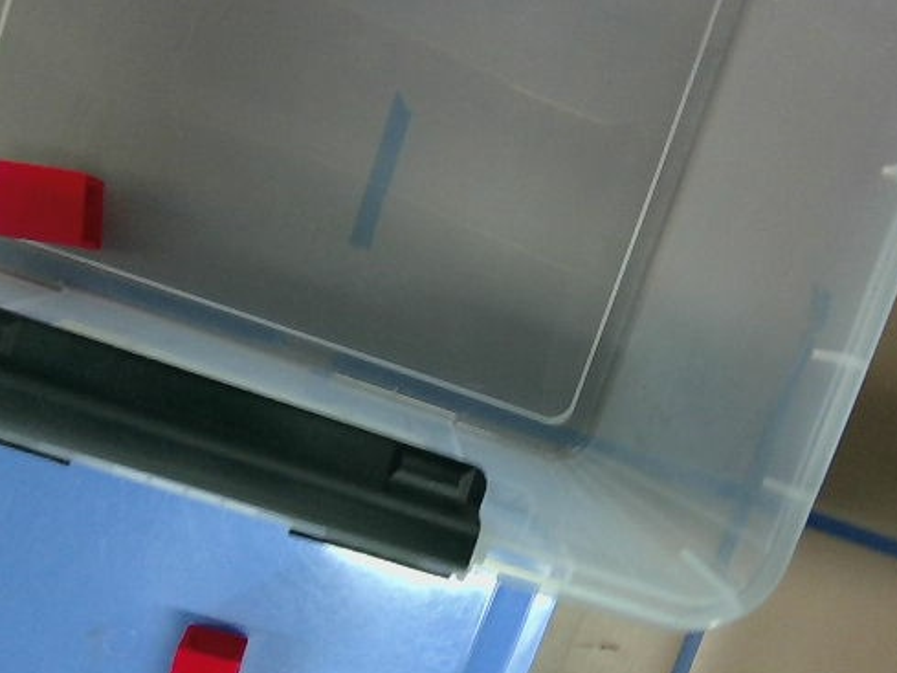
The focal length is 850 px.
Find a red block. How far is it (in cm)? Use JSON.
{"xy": [37, 202], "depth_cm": 35.6}
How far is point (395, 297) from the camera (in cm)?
41.5
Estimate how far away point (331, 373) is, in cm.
41.6
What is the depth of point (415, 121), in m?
0.40
